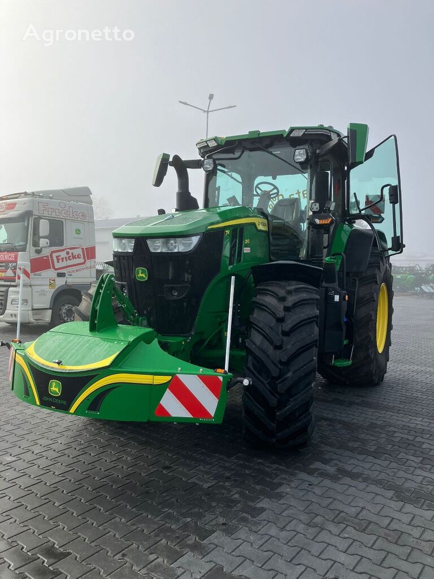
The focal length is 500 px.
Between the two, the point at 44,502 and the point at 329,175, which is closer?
the point at 44,502

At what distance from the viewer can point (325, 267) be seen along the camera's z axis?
15.3ft

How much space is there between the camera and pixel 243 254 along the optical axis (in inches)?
169

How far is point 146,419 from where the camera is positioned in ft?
10.1

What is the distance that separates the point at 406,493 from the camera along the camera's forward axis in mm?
3234

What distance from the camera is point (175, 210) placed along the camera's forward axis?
5273 mm

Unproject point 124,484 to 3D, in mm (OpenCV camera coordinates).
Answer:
(-611, 1290, 3297)

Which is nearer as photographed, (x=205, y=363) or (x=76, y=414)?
(x=76, y=414)

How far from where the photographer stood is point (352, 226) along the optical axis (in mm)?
5730

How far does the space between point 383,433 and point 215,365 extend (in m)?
1.60

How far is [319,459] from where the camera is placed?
375 cm

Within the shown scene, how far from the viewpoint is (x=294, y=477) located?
11.2 ft

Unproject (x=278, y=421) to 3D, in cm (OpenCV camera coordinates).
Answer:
(43, 93, 349)

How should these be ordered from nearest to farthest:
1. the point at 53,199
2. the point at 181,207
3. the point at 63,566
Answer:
the point at 63,566 → the point at 181,207 → the point at 53,199

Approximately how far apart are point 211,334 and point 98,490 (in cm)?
154

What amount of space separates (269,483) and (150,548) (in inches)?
40.5

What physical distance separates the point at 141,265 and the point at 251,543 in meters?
2.29

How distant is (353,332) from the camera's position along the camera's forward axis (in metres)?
5.21

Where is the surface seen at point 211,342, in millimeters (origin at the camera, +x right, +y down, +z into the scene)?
(-46, 457, 4285)

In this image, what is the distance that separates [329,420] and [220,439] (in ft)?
3.96

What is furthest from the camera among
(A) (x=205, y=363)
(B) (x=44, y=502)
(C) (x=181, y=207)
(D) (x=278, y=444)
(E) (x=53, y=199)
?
(E) (x=53, y=199)

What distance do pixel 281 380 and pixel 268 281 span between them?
926 mm

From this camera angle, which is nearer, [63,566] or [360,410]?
[63,566]
